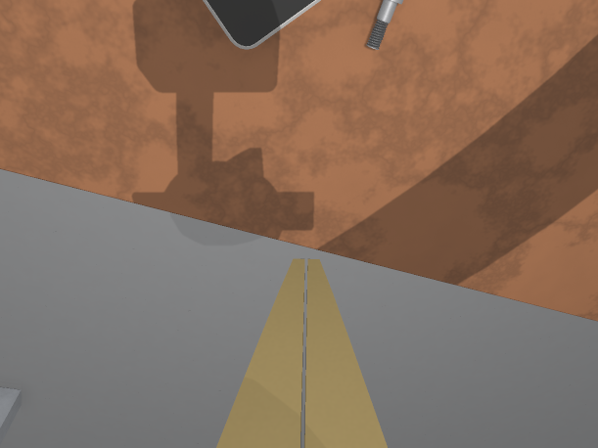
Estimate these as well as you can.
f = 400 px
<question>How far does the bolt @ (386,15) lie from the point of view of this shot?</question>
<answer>about 21.5 cm</answer>
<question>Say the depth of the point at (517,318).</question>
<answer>about 182.8 cm</answer>
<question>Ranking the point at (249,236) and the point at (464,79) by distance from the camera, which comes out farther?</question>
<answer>the point at (249,236)</answer>
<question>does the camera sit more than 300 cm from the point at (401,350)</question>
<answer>no</answer>
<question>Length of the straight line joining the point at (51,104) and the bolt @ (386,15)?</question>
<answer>about 20.0 cm</answer>
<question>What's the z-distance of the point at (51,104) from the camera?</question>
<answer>about 23.9 cm</answer>
